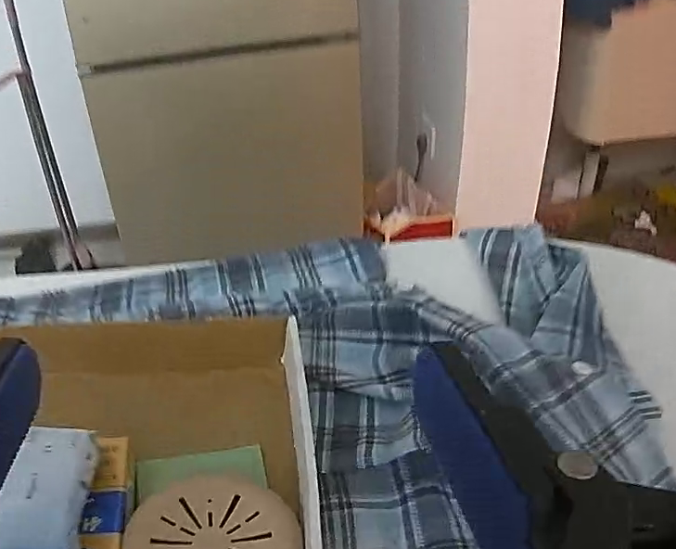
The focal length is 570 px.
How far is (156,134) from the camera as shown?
101.4cm

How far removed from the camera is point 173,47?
919 mm

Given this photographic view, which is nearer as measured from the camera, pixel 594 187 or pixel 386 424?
pixel 386 424

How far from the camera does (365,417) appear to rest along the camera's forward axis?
0.331 metres

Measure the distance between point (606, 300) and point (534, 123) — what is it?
97.2cm

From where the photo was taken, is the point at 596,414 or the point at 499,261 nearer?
the point at 596,414

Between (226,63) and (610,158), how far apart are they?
1509mm

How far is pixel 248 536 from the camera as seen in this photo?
24.2cm

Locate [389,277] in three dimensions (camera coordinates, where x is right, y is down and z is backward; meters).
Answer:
(0.039, 0.003, -0.435)

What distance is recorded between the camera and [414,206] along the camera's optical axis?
4.780 feet

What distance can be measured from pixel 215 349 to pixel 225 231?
0.860m

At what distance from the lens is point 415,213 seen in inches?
56.61

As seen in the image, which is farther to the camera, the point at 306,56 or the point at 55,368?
the point at 306,56

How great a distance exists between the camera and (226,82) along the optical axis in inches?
38.51

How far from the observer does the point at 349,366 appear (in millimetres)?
356

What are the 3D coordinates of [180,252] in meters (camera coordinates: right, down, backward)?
(-0.337, -0.044, -1.192)

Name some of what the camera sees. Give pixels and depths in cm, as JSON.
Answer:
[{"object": "blue checked shirt", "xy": [410, 503], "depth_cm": 28.1}]

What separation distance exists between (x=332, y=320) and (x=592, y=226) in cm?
160.1
